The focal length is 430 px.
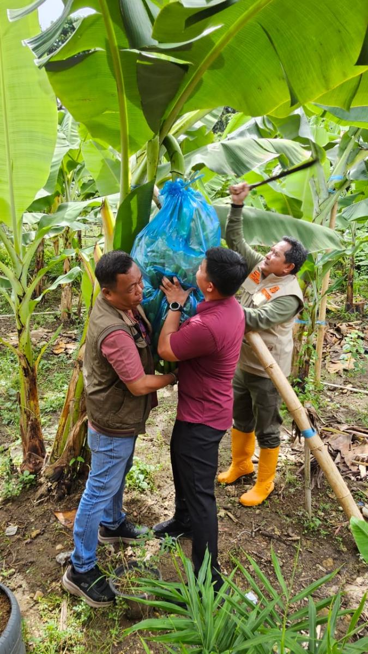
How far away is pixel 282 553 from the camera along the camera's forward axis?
2391 millimetres

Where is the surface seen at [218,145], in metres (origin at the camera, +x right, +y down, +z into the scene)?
(0.20, -1.05, 2.51)

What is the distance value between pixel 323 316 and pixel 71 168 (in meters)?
2.90

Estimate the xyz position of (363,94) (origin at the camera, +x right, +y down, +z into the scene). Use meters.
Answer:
(0.94, -1.22, 2.27)

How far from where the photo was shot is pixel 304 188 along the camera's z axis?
3625 millimetres

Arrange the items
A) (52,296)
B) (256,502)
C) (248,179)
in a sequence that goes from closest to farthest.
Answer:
(256,502) < (248,179) < (52,296)

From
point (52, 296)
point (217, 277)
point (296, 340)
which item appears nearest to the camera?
point (217, 277)

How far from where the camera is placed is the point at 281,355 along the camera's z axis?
8.48ft

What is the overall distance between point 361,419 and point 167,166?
282 cm

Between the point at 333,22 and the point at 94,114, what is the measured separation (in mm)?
1105

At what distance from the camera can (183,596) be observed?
54.5 inches

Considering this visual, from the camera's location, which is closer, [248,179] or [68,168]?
[248,179]

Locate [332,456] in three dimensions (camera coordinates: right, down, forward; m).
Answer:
(1.01, 0.88, 2.95)

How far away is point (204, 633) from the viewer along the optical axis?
1271mm

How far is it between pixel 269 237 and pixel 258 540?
1.73 metres

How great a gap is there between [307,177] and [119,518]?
114 inches

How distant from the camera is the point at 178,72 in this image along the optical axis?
1.50m

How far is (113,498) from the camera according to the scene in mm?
2195

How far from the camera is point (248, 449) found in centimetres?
287

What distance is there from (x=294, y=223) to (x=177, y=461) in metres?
1.62

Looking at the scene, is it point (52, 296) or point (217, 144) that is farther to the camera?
point (52, 296)

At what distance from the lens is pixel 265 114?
84.0 inches
